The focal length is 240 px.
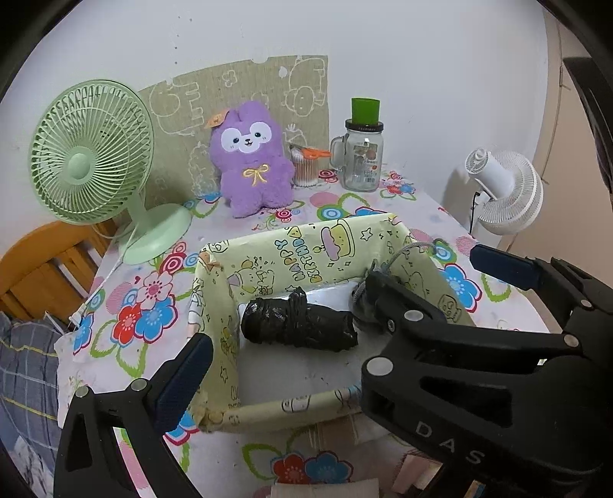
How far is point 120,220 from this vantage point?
1.419 feet

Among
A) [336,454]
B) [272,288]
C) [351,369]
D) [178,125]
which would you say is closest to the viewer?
[336,454]

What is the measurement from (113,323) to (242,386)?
0.23 m

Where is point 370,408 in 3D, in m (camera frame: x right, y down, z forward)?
(0.020, 0.045, 0.064)

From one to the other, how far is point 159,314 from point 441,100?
0.80 metres

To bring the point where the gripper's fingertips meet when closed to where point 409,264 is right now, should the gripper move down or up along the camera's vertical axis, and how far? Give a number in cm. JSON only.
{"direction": "up", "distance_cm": 3.8}

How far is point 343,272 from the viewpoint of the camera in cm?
25.5

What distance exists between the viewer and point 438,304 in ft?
0.54

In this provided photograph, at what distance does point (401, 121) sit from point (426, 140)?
112mm

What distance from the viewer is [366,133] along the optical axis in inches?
14.21

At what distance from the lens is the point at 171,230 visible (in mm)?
370

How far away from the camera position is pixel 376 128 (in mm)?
353

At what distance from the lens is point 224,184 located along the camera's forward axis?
0.38 metres

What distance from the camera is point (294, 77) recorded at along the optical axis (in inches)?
14.21

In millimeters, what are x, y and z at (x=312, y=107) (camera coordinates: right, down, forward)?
(7, -341, 420)

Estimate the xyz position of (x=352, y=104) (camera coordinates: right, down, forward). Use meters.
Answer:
(0.077, -0.290, 0.340)

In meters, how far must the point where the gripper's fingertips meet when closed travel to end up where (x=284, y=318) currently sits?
0.09

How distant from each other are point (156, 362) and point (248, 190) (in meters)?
0.30

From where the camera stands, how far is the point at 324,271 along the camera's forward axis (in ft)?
0.81

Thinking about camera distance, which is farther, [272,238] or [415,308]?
[272,238]

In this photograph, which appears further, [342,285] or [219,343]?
[342,285]

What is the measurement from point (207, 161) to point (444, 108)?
2.114 ft

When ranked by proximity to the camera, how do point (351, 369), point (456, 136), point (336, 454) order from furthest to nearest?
point (456, 136) → point (351, 369) → point (336, 454)

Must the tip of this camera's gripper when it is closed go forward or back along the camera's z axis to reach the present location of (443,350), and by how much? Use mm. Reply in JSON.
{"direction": "back", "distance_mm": 66}

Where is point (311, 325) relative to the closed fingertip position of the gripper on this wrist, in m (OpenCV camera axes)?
(0.002, 0.018, 0.080)

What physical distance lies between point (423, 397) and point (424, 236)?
0.35m

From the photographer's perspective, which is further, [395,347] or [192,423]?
[192,423]
